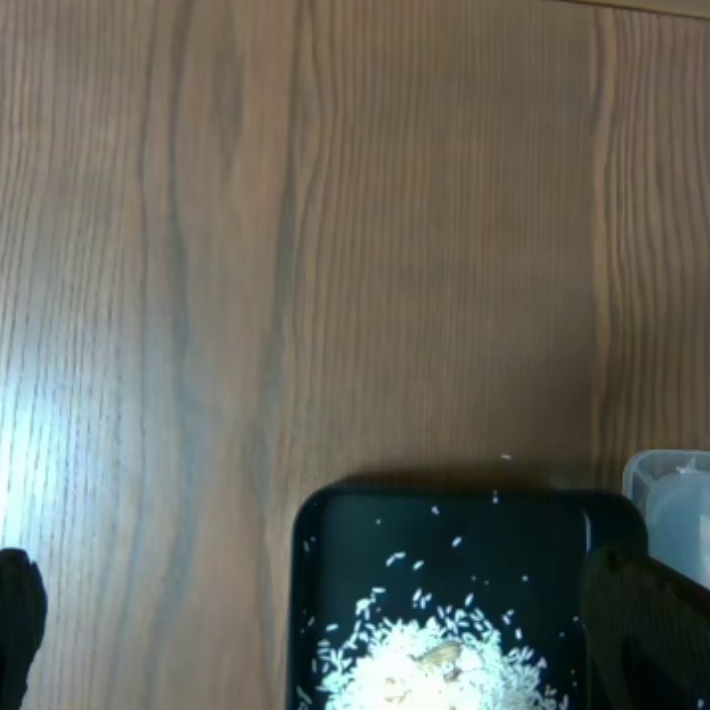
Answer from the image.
**Say whether the arm needs to shift left or right to align with the black tray at (530,533).**
Right

**Depth of the black tray at (530,533) from the viewer in cm?**
37.1 cm

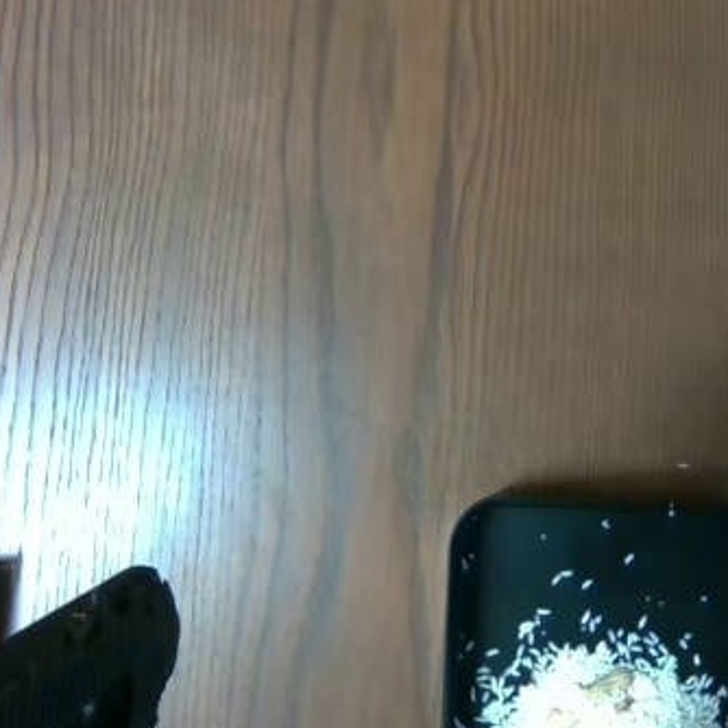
**Say whether the arm needs to shift left or right to align with the black tray at (709,548).**
Right

**Depth of the black tray at (709,548) from the viewer in cm?**
37.1 cm

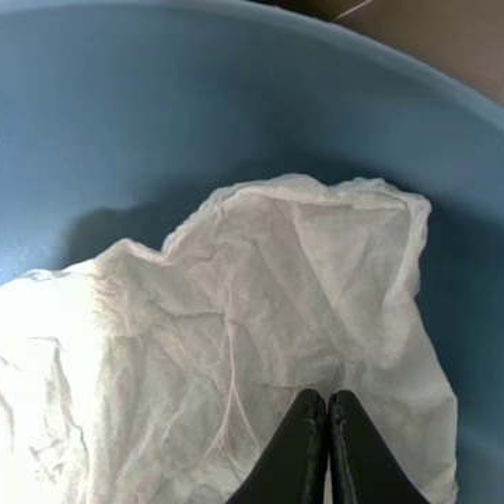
**Say whether the arm needs to shift left or right to align with the white tissue at (136,359).**
Left

**Depth of the white tissue at (136,359) from the viewer in cm?**
11.0 cm

